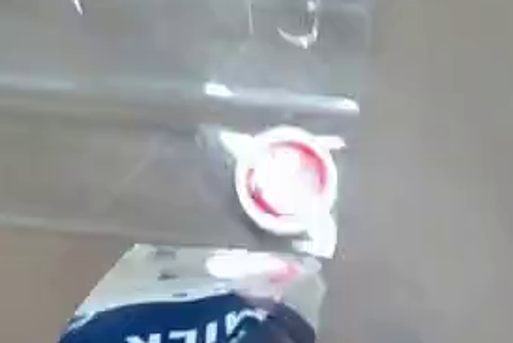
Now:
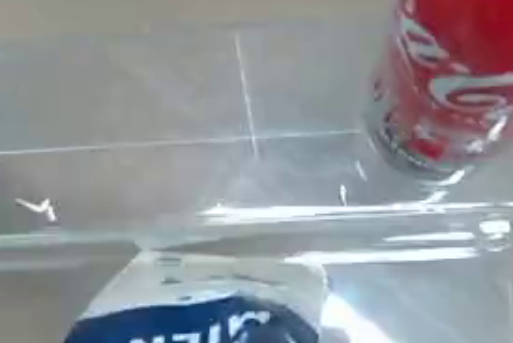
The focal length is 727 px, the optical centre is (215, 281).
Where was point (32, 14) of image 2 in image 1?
out of view
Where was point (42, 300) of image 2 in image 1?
[16, 15]
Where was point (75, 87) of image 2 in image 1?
out of view
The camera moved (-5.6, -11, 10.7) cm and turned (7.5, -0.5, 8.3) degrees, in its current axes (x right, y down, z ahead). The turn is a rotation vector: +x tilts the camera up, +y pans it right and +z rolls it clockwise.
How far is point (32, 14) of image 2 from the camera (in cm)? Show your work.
In image 1: out of view, so can't triangulate
Depth ≈ 43.1 cm
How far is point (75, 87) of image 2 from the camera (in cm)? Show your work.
In image 1: out of view, so can't triangulate
Depth ≈ 27.1 cm
